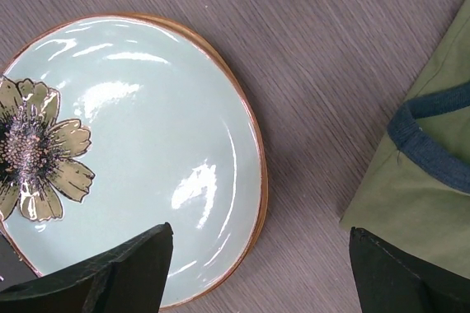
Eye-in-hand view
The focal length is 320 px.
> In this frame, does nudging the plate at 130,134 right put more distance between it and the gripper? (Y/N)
N
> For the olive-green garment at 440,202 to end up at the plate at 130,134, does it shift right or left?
Left
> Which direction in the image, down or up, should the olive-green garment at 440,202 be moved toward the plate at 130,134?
Up
